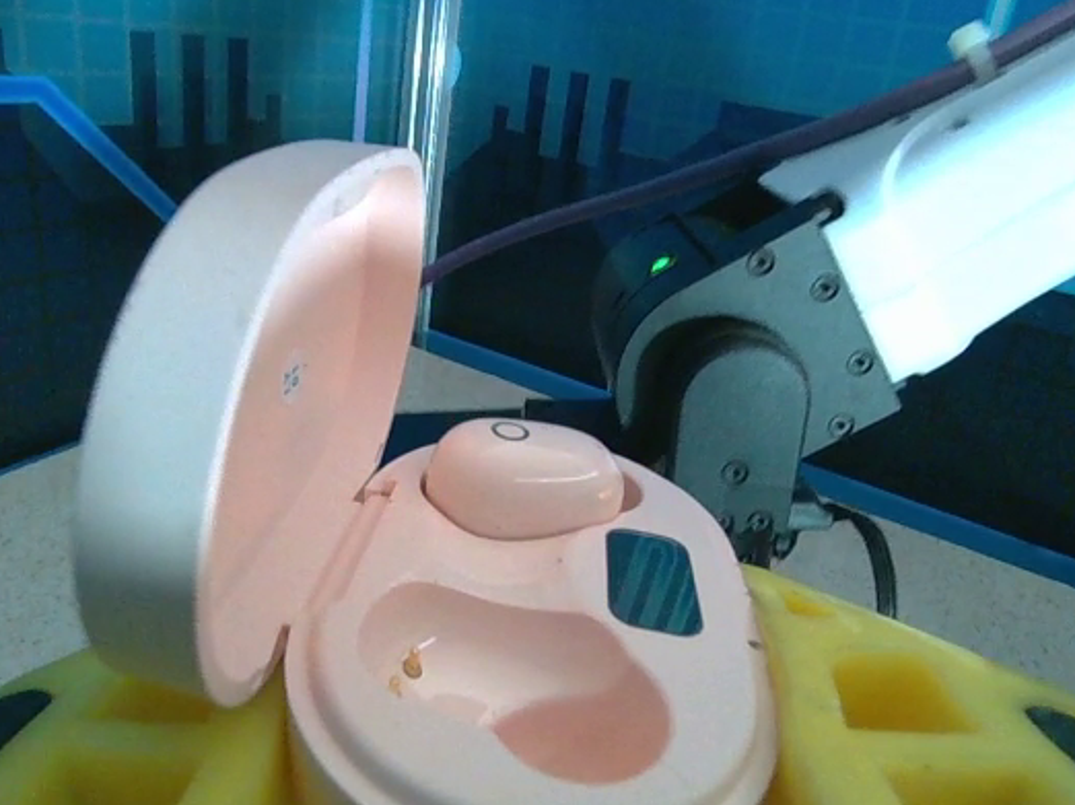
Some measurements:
### Keeping the camera still, which direction would the lid have to move to be centred left-to-right in the image? Answer left or right.
right

### The charging case at x=577, y=672 doesn't move. Which direction in the frame, up or down, does the pink earbud have to travel to reach it?
down

### To get the pink earbud over to the lid, would it have to move closer to the camera or farther from the camera?
closer

### Check this for me: is the pink earbud wider than 5 cm? Answer yes or no.
no

### So in this shot, is the charging case at x=577, y=672 right or left of the lid?
right

### Is the pink earbud to the left or right of the lid in the image?
right

